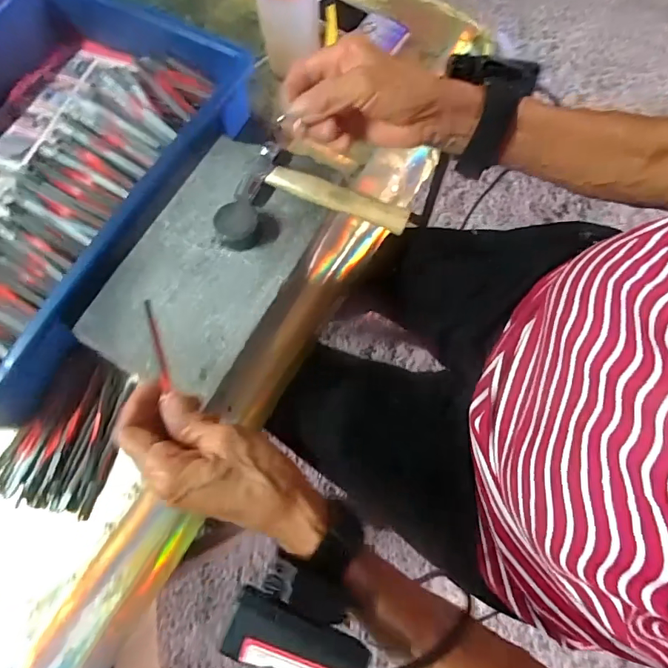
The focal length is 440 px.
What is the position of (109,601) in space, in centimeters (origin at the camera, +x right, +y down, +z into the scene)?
(-18.7, 22.2, 37.4)

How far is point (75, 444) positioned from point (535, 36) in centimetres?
147.3

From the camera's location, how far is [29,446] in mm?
376

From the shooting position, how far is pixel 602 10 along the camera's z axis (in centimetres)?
125.2

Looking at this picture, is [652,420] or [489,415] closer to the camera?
[652,420]

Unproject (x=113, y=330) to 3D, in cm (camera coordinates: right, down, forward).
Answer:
(-18.2, -0.3, 36.7)

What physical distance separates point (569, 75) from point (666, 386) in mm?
1304

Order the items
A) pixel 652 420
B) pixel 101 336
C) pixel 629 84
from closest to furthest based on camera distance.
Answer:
pixel 652 420 < pixel 101 336 < pixel 629 84

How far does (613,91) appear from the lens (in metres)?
1.17

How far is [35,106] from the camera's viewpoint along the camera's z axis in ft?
1.65

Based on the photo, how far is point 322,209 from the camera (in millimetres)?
393

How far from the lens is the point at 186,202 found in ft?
1.31

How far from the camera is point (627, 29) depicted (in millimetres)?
1225

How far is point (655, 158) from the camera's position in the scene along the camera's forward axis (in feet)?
1.01

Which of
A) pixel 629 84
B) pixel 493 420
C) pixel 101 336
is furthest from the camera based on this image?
pixel 629 84

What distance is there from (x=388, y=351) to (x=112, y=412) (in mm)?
661

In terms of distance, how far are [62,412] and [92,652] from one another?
0.20 meters

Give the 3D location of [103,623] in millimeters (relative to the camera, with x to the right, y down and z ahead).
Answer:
(-194, 242, 379)

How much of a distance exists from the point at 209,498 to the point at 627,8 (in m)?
1.71

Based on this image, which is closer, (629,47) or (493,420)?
(493,420)

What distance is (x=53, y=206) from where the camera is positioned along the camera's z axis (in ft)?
1.33

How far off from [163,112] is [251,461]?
0.37m

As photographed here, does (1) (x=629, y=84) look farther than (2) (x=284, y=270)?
Yes
